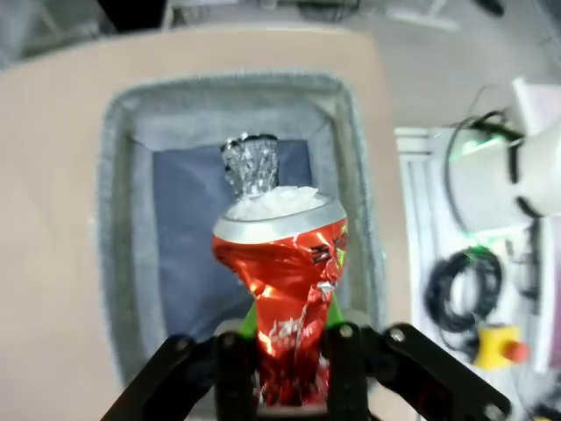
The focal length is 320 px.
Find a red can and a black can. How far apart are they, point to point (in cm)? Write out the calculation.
Red can: pixel (285, 273), depth ≈ 10.5 cm
Black can: pixel (252, 166), depth ≈ 27.2 cm
Difference in the image plane ≈ 6.7 cm
Depth difference = 27.2 - 10.5 = 16.7 cm
Distance = √(difference in the image plane² + depth difference²) = √(6.7² + 16.7²) = 18.0 cm
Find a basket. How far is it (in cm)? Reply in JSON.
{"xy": [115, 220], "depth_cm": 24.7}
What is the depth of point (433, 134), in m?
0.498
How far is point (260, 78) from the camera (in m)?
0.258
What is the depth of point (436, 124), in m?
1.320
